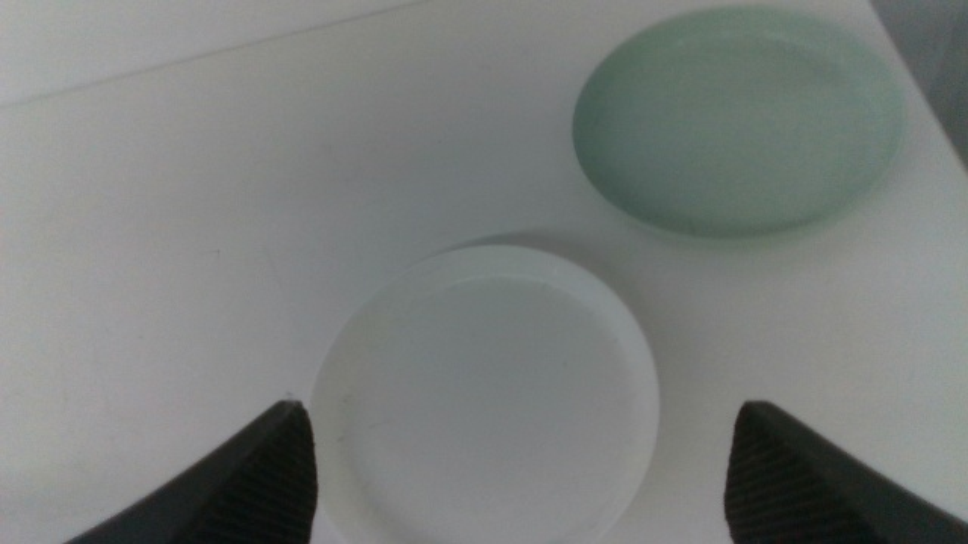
1. Find the depth of the white bowl at (x=487, y=396).
0.365 m
2. lateral delta fingertips to the green bowl at (x=738, y=117)
right: 0.150 m
3. To get my fingers lined up with the white bowl at (x=487, y=396), which way and how far do I move sideways?
left: 0.004 m
4. Along the approach direction, how far is the green bowl at (x=738, y=117) past the fingertips?
0.331 m
